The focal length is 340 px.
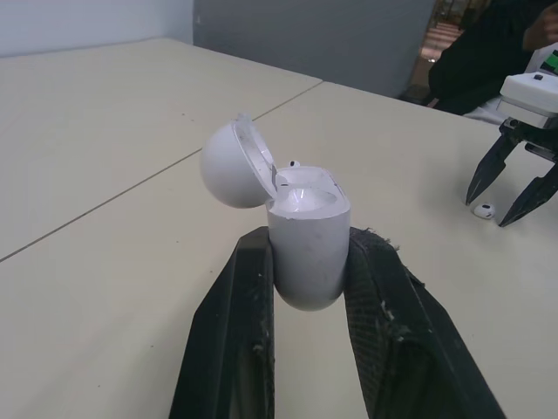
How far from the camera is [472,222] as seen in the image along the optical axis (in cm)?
30.4

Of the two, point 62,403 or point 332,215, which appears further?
point 62,403

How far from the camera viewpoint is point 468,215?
0.31 m

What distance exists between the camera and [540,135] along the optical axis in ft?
0.90

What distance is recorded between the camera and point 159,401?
0.15 metres

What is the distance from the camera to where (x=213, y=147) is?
80mm

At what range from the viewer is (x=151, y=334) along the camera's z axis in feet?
0.59

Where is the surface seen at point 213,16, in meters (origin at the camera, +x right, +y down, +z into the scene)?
(-0.161, -0.475, 0.826)

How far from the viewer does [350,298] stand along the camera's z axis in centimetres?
8.0

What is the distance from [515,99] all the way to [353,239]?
0.814ft

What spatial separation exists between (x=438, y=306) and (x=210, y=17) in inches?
36.62

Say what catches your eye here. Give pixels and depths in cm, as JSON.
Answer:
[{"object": "lid", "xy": [228, 165], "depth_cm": 8.0}, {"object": "earbud case", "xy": [308, 253], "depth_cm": 7.6}]

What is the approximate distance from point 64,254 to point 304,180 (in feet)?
0.64

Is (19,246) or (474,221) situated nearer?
(19,246)

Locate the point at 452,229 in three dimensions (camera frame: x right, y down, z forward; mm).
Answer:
(147, 15, 292)

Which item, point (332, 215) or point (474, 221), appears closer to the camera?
point (332, 215)

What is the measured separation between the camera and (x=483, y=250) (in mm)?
275

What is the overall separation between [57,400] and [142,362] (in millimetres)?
36
